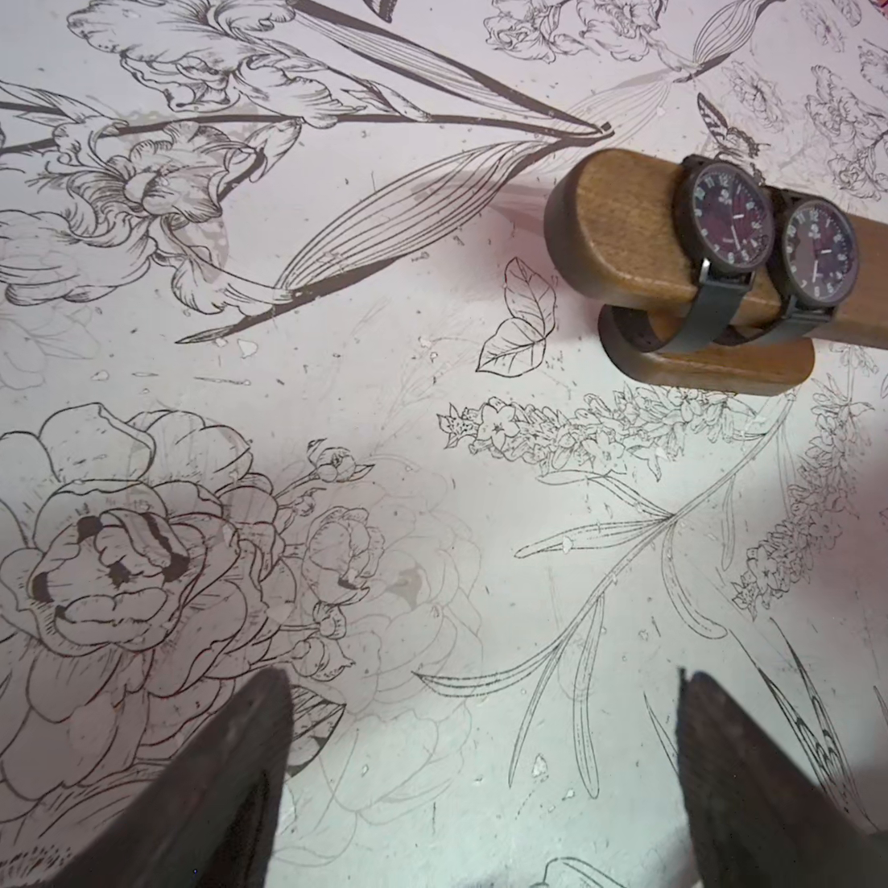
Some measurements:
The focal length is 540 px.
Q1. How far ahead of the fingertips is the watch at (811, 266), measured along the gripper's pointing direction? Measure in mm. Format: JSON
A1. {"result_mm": 144}

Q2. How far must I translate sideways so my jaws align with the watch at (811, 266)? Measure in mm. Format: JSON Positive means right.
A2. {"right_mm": 124}

